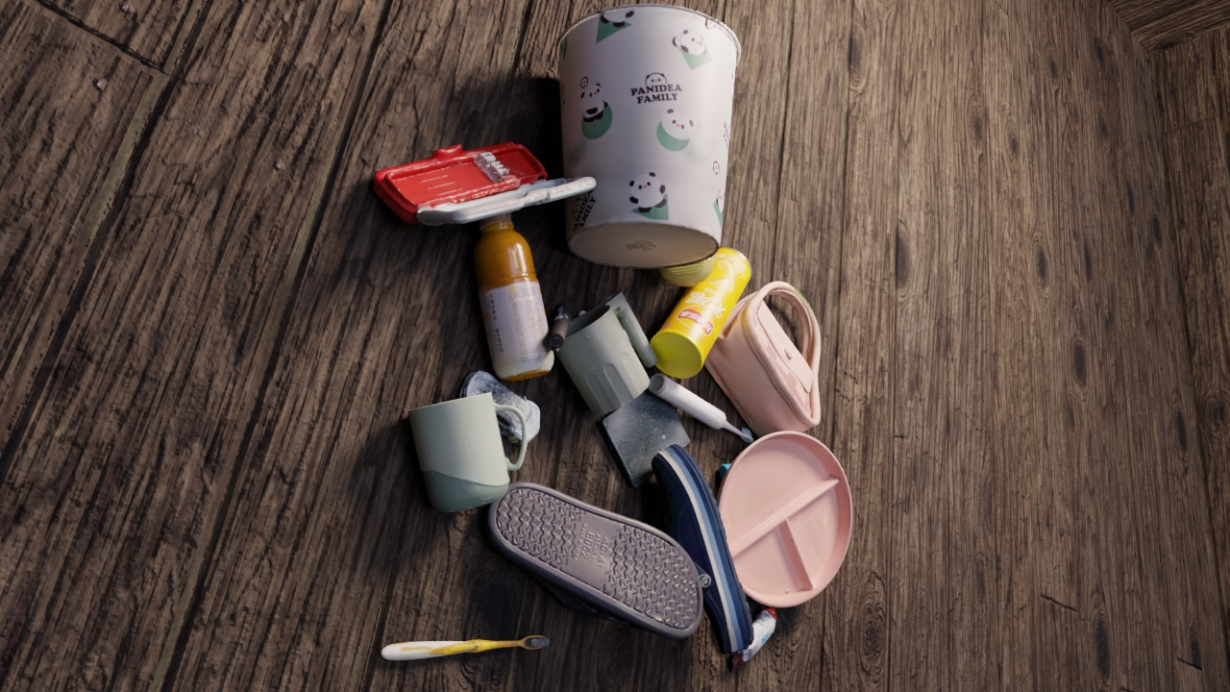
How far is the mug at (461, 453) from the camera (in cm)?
88.2
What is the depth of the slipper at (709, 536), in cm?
105.4
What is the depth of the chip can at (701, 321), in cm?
115.5
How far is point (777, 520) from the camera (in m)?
1.153
